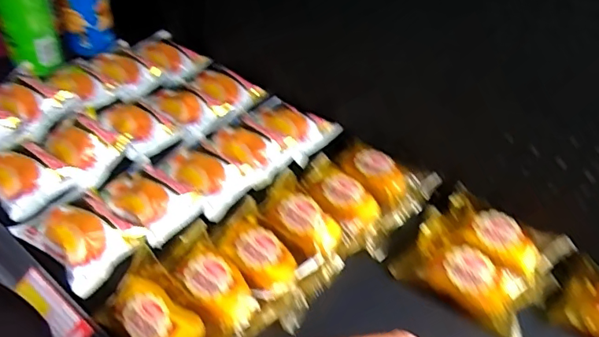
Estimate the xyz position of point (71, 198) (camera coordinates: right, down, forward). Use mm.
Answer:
(-214, 29, 480)

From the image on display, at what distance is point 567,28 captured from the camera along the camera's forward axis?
1.349 ft

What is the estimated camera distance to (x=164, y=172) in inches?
20.48

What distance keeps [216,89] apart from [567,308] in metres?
0.452

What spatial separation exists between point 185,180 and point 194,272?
0.126 metres

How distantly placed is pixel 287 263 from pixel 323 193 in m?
0.103

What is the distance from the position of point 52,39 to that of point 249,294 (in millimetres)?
460

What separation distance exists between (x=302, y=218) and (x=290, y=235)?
0.85 inches

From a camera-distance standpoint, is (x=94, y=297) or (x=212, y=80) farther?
(x=212, y=80)

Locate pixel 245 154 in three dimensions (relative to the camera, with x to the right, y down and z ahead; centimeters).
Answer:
(-5.7, -1.4, 54.2)

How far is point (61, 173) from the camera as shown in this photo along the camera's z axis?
49.8 cm

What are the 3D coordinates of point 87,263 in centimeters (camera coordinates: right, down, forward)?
(-17.8, 8.0, 42.8)

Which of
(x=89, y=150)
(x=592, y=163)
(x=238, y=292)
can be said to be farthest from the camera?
(x=89, y=150)

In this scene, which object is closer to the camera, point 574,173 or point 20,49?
point 574,173

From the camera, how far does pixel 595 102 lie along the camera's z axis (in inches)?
16.61

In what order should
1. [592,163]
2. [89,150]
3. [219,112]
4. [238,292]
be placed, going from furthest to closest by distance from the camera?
[219,112], [89,150], [592,163], [238,292]

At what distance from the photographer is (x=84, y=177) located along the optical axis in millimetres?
505

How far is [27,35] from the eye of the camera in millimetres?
636

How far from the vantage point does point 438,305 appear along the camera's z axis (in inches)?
18.31

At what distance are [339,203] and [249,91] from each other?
0.226 meters

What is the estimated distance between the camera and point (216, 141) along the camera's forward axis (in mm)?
568

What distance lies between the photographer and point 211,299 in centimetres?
39.3

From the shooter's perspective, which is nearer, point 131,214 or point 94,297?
point 94,297
